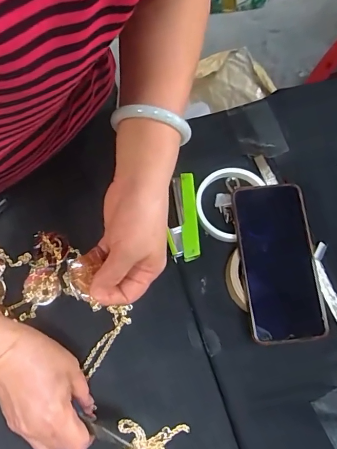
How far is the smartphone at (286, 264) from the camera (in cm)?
40.8
